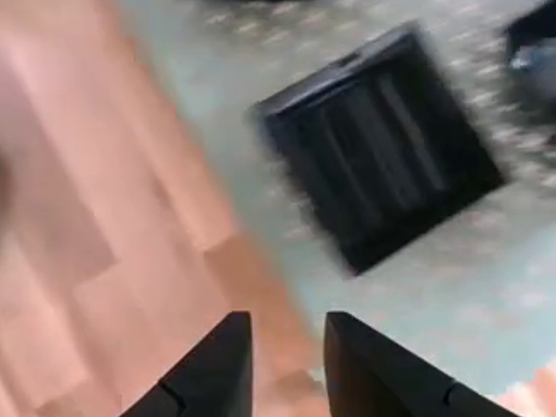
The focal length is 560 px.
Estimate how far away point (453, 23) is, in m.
0.207
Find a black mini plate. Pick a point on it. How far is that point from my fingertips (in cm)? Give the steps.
Where the fingertips would meet: pixel (292, 332), depth ≈ 10.9 cm
Black mini plate: pixel (374, 139), depth ≈ 18.9 cm
Forward = object depth − fingertip depth = 18.9 − 10.9 = 8.0 cm
Right of the fingertips ≈ 3.6 cm
Down from the fingertips ≈ -5.2 cm
Straight-line distance = √(forward² + right² + down²) = √(8.0² + 3.6² + (-5.2)²) = 10.2 cm
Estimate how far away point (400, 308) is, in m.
0.193
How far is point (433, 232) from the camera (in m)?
0.197
